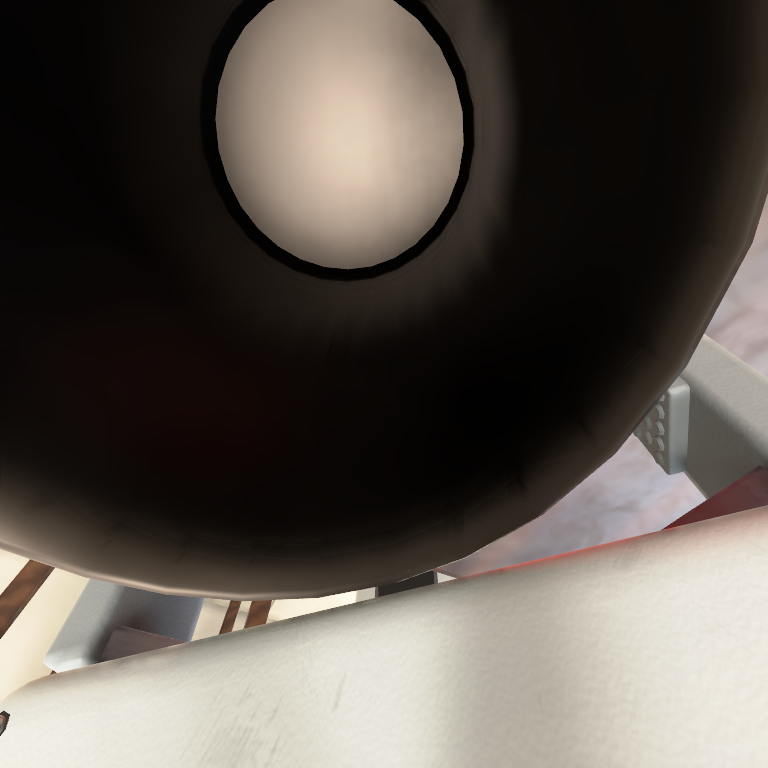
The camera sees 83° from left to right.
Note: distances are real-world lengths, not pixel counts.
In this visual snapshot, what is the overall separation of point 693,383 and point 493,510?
4.5 centimetres

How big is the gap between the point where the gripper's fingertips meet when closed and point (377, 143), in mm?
70

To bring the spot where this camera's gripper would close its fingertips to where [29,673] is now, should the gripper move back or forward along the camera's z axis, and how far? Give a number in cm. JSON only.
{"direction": "forward", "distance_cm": 119.0}

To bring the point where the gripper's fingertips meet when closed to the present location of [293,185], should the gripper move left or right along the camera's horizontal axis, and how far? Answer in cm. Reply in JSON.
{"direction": "left", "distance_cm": 3.5}

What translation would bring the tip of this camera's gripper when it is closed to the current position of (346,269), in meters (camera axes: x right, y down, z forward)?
(-0.017, -0.033, 0.027)

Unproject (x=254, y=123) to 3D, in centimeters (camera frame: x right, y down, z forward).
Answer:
(-4.4, -8.9, 14.7)

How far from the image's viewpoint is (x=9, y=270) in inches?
2.86

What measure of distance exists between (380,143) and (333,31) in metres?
0.034

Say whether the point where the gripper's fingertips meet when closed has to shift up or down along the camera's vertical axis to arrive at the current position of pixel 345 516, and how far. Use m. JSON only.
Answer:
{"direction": "down", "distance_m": 0.034}

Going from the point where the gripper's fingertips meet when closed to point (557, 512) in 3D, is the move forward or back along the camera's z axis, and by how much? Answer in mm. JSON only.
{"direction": "forward", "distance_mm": 134}

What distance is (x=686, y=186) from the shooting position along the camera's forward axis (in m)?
0.036

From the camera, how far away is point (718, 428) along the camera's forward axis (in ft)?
0.224

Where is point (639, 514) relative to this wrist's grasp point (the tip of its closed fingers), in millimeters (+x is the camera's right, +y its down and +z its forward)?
(163, 98, 133)

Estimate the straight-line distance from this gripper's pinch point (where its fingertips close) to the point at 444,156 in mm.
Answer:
69

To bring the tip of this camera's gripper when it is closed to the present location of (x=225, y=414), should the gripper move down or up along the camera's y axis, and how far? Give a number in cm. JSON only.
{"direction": "down", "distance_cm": 2.0}

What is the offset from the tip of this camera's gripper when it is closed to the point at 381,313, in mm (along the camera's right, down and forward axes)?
(-3, -9, -12)

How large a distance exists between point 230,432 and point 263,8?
133 millimetres

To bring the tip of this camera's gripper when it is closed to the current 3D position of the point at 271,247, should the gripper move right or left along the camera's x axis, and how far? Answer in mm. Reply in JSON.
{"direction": "left", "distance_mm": 46}

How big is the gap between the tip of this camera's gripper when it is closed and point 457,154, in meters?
0.071

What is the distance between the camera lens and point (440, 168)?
0.501ft
